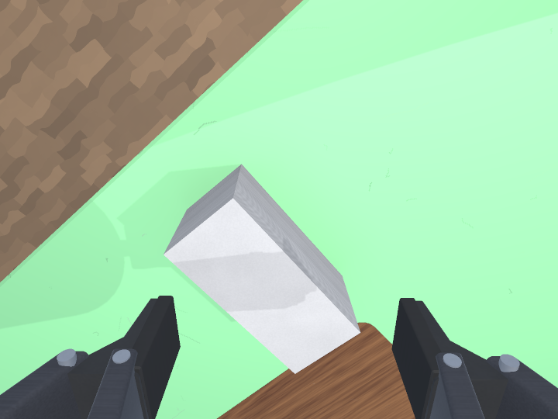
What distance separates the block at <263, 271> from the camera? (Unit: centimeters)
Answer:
The estimated depth of the block at <263, 271> from the camera is 16.9cm.
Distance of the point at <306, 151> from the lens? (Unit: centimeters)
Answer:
The camera sees the point at <306, 151> at a depth of 20.0cm.
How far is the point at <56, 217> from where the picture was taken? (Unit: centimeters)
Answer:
In camera coordinates, the point at <56, 217> has a depth of 86.0cm.
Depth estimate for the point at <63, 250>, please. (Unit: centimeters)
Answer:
The camera depth at the point at <63, 250> is 22.0cm.
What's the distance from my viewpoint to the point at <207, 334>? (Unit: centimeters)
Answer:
The point at <207, 334> lies at roughly 24.6cm from the camera.
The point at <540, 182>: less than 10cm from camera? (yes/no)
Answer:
No.
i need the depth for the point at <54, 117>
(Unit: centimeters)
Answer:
From the viewpoint of this photo, the point at <54, 117> is 77.3cm away.
